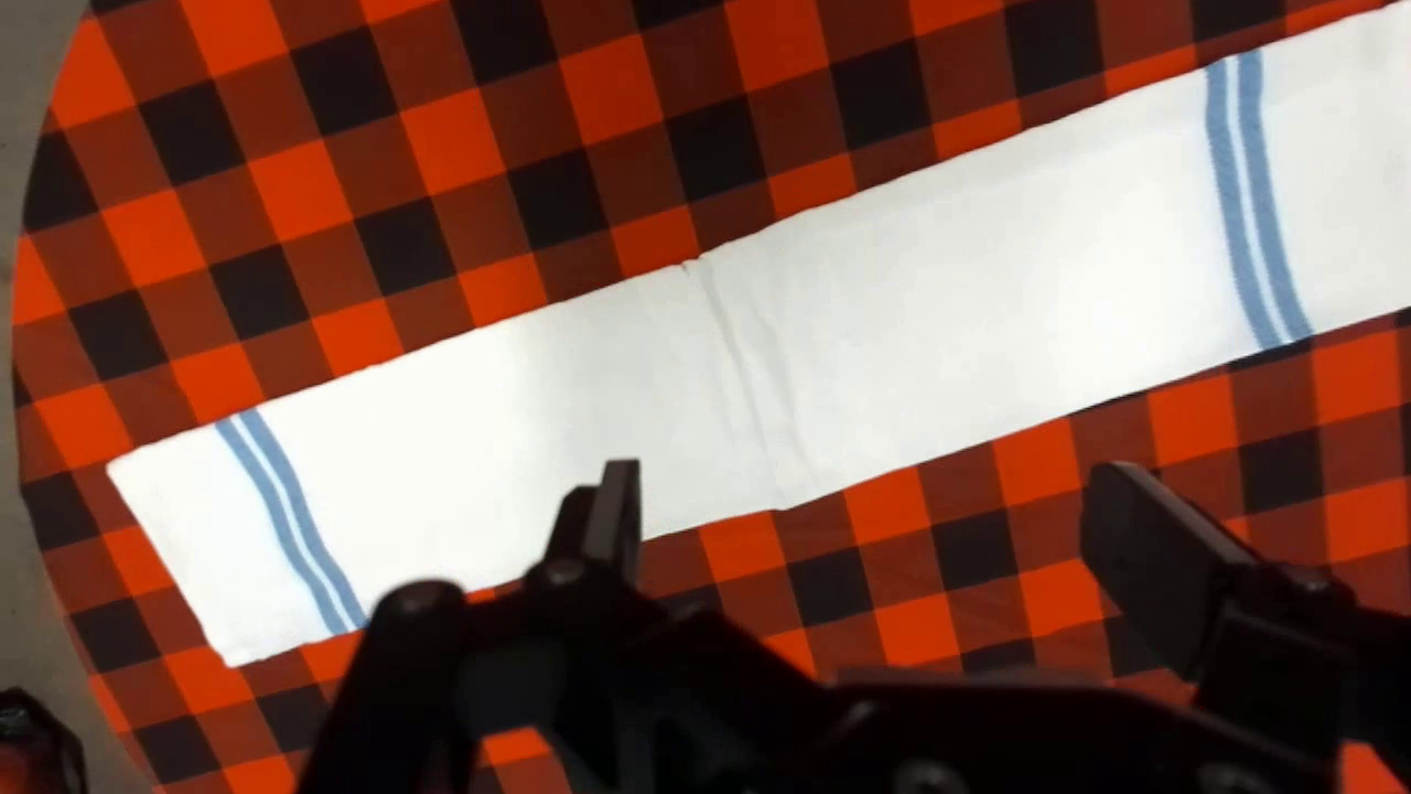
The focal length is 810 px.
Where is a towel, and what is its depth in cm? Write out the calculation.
Position in the image: (1173, 233)
Opposite edges: (758, 233), (840, 487)
Size in the image = √((840 - 758)² + (487 - 233)²) = 267 px
True size ≈ 14.3 cm
Distance from the camera = focal length · true size / size in the image = 810 · 14.3 / 267 = 43.4 cm
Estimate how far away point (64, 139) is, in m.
0.398
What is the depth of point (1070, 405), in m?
0.423
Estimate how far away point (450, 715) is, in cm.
9.0
